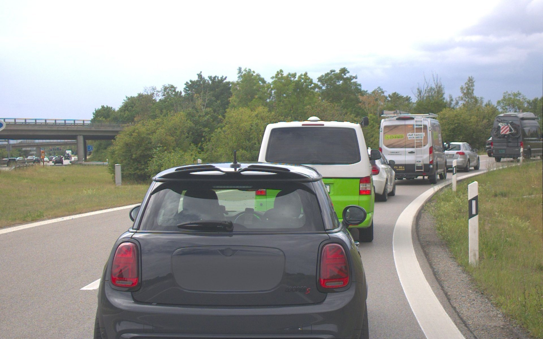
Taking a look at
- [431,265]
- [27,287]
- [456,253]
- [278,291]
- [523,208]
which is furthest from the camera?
[523,208]

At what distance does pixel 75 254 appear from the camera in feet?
45.4

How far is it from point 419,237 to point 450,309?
7.16 m

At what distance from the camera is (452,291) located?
1082 cm

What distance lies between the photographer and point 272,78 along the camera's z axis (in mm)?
75895

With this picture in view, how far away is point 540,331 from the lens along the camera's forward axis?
26.9 feet

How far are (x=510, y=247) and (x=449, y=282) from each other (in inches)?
111

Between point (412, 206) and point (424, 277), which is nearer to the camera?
point (424, 277)

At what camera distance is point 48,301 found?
31.6ft

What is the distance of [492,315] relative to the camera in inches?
363

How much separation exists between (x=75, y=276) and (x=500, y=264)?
5.26 m

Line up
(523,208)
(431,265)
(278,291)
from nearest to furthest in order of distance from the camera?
(278,291) < (431,265) < (523,208)

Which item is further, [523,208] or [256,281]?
[523,208]

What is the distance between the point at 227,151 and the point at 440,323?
4528 centimetres

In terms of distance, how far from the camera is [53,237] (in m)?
16.3

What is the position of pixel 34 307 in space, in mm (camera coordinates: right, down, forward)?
(-2258, 1352, 9290)

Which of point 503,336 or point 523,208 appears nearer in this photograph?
point 503,336

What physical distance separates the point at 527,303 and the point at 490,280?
2.04 metres

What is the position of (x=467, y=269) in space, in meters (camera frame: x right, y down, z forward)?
(2.56, 1.33, 12.56)

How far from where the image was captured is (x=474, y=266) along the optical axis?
1236 centimetres

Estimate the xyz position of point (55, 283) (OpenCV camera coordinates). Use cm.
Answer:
(-242, 132, 1094)

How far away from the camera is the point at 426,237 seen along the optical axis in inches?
652

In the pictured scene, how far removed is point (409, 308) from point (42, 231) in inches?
381
